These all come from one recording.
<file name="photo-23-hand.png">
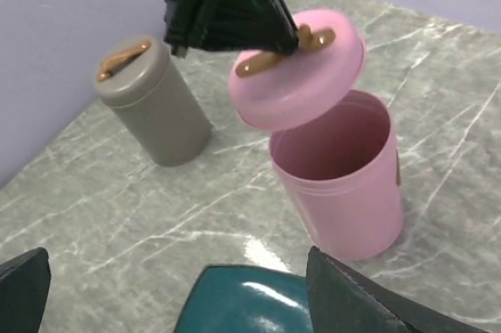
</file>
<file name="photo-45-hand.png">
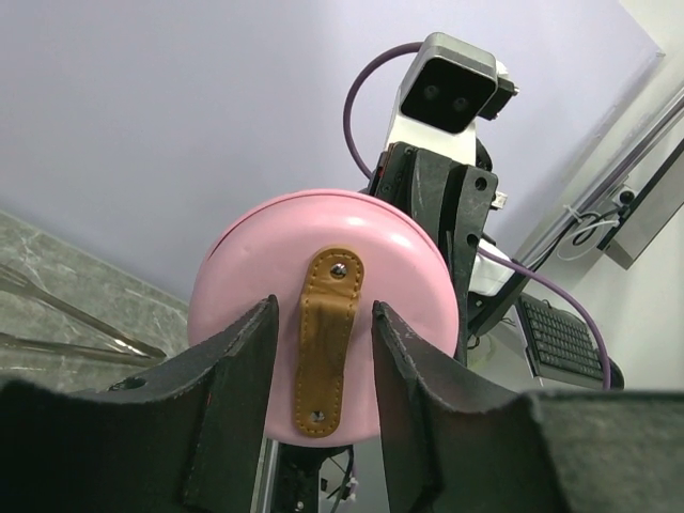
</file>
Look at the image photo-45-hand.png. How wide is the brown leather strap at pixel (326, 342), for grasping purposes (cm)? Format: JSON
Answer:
{"result_cm": 1.8}
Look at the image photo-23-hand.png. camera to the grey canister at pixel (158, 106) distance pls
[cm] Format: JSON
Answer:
{"result_cm": 57.9}
